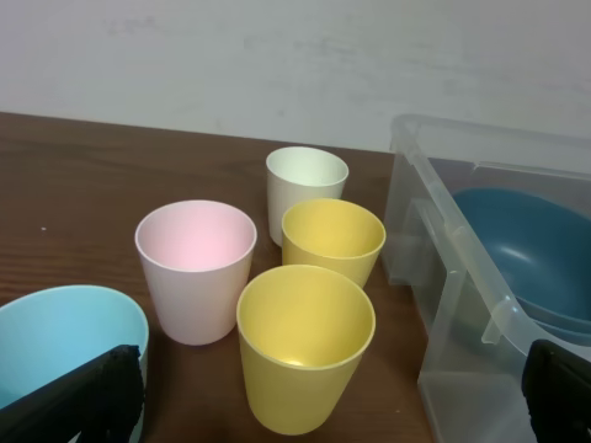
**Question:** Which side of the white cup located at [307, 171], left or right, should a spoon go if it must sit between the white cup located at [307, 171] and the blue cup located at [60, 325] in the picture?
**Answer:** left

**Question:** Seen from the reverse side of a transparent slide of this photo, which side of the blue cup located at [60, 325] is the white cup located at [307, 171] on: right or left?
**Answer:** left

